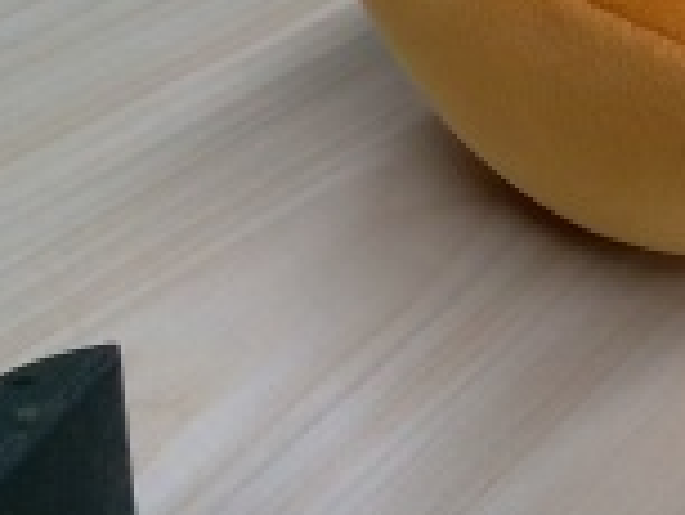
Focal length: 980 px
Which is closer to the camera if you compare point (266, 284) and point (123, 91)?
=> point (266, 284)
I'd like the distance from the camera to point (141, 409). Report lengths in cm. No need to be exact.
=> 18 cm
i need the depth for point (512, 6)
Report lengths in cm. No need to be exact.
=> 16 cm
What distance is point (517, 485) from the camera at (cm)? No need to be exact.
=> 17 cm
